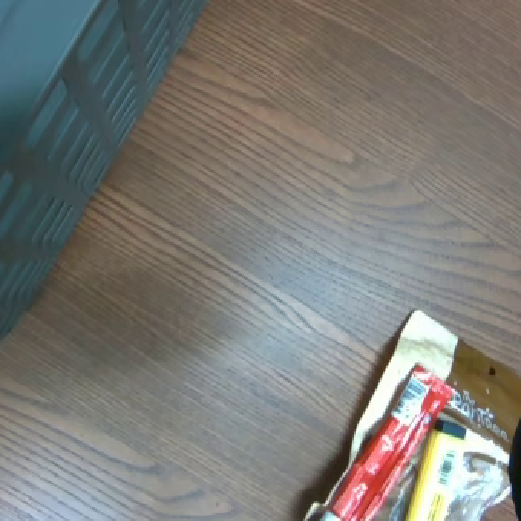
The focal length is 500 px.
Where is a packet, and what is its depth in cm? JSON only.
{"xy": [492, 396], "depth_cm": 38.1}
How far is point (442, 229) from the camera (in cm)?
39.7
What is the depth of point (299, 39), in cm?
39.1
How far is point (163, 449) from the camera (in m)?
0.379
